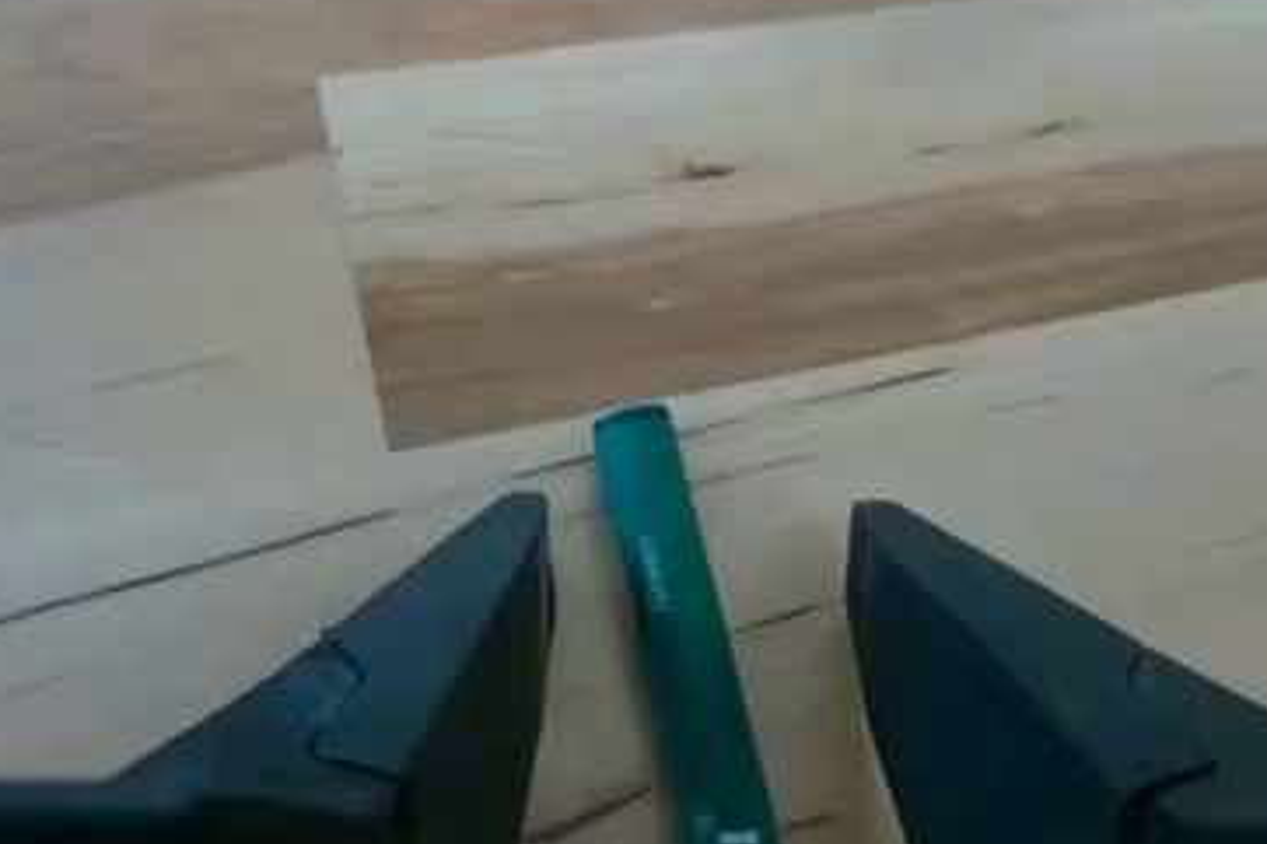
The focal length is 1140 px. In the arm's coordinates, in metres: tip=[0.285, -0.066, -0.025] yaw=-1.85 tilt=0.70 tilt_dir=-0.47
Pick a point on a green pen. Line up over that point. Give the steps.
Green pen: pixel (684, 670)
Where the gripper would land: (708, 560)
Error right in the picture ≈ -0.008 m
Error up in the picture ≈ -0.012 m
Picture right, in the arm's axes = (cos(yaw), sin(yaw)) = (cos(-1.85), sin(-1.85)) = (-0.276, -0.961)
Picture up, in the arm's axes = (-sin(yaw), cos(yaw)) = (0.961, -0.276)
Move = error right · picture right + error up · picture up = -0.008 · (-0.276, -0.961) + (-0.012) · (0.961, -0.276) = (-0.009, 0.011) m
Target = tip + move = (0.285, -0.066) + (-0.009, 0.011) = (0.276, -0.055) m
Distance to move = √((-0.009)² + 0.011²) = 0.014 m
Lined up to begin with (within 0.02 m)? 0.014 < 0.02, so yes
